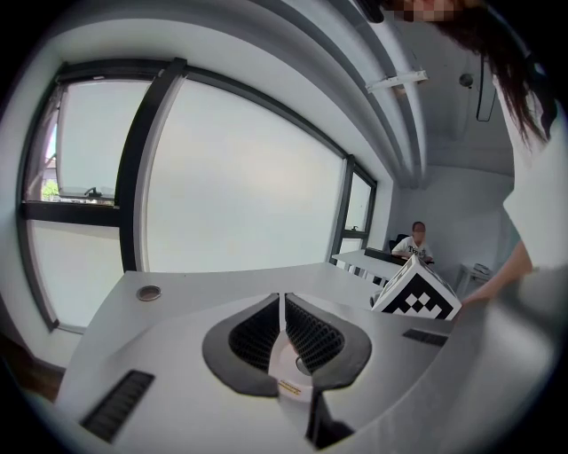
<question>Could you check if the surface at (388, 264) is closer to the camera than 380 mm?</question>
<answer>no</answer>
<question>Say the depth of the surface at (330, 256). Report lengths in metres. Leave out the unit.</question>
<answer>1.327</answer>
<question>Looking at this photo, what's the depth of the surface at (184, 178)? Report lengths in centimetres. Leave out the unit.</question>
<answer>55.9</answer>
